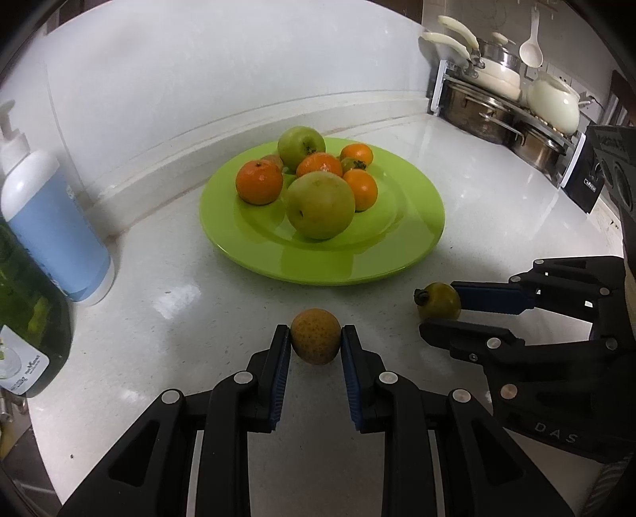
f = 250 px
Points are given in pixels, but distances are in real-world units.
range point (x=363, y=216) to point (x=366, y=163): 7.8 cm
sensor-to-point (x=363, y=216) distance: 20.4 cm
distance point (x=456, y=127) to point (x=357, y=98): 31.5 cm
